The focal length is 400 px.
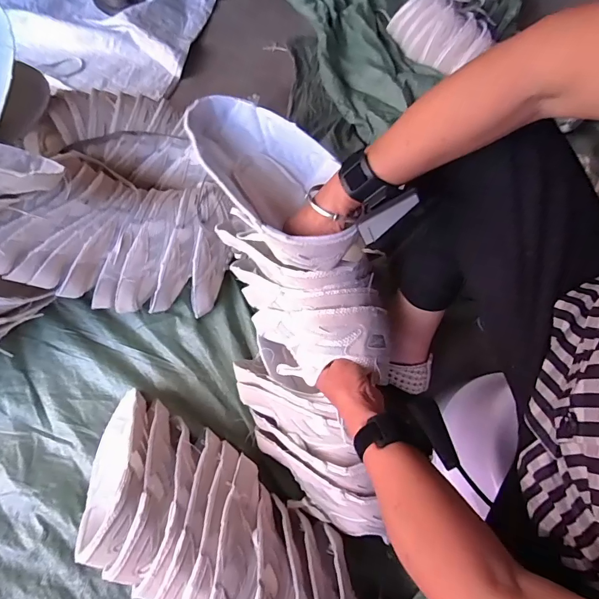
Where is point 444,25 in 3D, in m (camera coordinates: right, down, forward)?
(0.323, -0.614, 0.904)

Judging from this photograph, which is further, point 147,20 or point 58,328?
point 147,20

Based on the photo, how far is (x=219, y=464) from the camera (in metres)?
0.557

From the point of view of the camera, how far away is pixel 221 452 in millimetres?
574

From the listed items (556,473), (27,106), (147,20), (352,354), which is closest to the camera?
(556,473)

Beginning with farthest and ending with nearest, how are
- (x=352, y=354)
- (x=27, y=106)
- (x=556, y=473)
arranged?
(x=27, y=106), (x=352, y=354), (x=556, y=473)

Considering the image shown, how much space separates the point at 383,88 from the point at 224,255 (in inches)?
22.09

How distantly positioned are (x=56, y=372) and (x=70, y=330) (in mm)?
75

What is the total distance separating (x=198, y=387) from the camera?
68.9 cm

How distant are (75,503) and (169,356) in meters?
0.254

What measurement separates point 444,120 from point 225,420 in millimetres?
543

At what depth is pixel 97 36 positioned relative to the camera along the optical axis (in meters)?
0.990

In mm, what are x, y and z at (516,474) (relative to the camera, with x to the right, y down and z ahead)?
(195, 157, 363)

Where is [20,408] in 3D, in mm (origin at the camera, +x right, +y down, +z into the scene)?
(-454, 177, 658)

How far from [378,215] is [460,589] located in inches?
12.19

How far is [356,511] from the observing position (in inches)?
20.92

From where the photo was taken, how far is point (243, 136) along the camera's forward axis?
1.623 ft

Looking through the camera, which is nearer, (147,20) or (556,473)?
(556,473)

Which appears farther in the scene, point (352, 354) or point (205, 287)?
point (205, 287)

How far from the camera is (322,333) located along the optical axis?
1.597ft

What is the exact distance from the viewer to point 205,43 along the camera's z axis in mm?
1059

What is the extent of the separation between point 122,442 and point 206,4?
1151mm

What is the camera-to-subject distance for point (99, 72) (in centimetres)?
98.6
